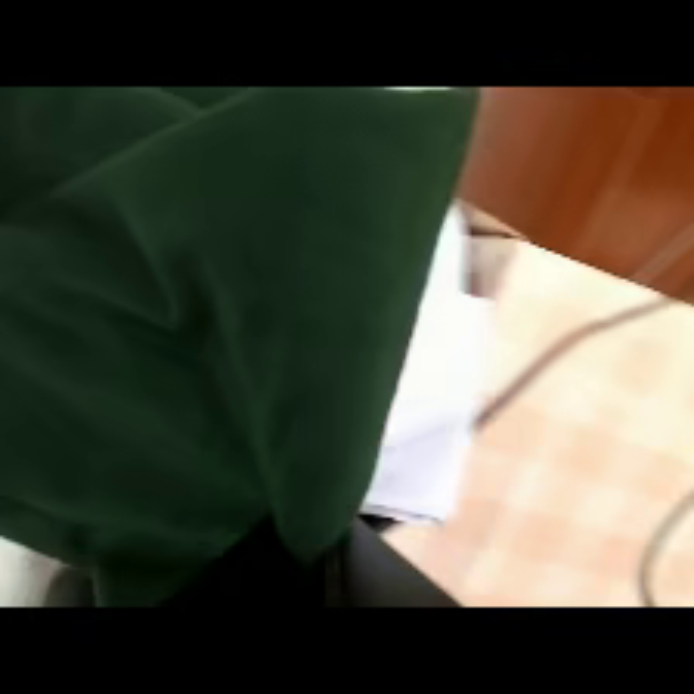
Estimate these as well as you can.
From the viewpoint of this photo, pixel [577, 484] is 476 mm away.
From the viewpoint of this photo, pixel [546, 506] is 477 mm away.
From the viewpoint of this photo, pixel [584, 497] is 482 mm away.
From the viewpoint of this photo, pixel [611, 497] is 488 mm away.
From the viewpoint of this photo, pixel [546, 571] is 496 mm away.
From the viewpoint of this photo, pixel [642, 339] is 447 mm away.
